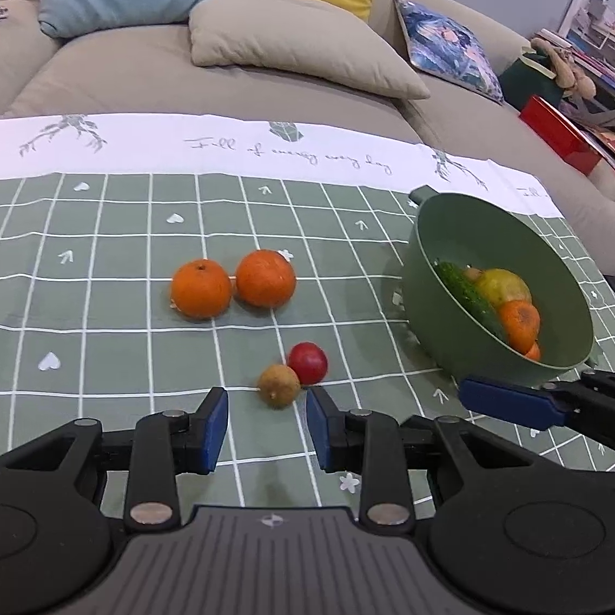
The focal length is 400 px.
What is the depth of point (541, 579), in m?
0.037
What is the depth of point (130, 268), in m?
0.306
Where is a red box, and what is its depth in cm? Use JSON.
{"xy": [562, 136], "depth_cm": 82.6}
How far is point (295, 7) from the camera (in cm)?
67.7
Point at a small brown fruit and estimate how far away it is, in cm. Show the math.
Position in the image: (278, 384)
Edge pixels: (263, 371), (293, 401)
Span in pixels = sqrt((293 - 263)^2 + (401 - 371)^2) = 42 px
Actual span: about 2.7 cm
Distance = focal length * actual span / span in pixels = 400 * 2.7 / 42 = 25.7 cm
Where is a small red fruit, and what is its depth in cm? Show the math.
Position in the image: (307, 363)
Edge pixels: (296, 345), (322, 380)
Span in pixels = sqrt((322 - 296)^2 + (380 - 345)^2) = 44 px
Actual span: about 3.0 cm
Distance = focal length * actual span / span in pixels = 400 * 3.0 / 44 = 27.3 cm
